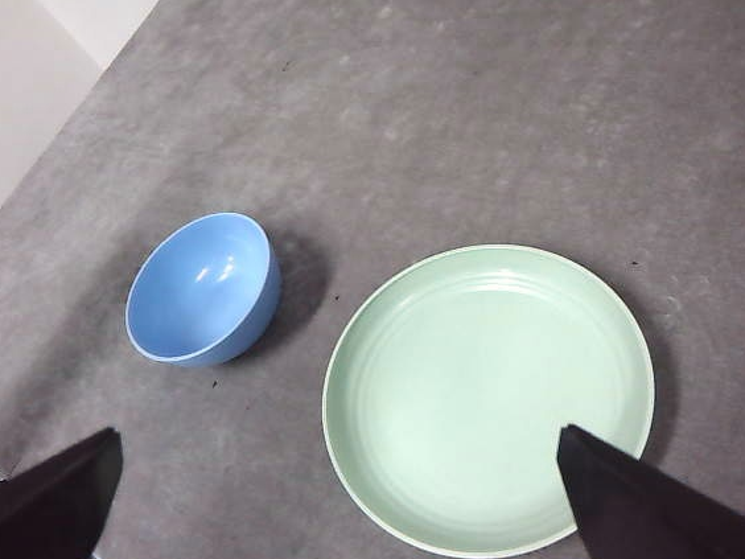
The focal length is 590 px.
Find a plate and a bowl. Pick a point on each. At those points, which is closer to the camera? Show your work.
Plate: pixel (488, 398), depth ≈ 37.3 cm
Bowl: pixel (204, 308), depth ≈ 51.3 cm
Depths: 37.3 < 51.3
Answer: plate
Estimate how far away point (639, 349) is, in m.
0.332
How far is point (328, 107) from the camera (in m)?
0.587
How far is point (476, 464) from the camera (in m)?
0.356
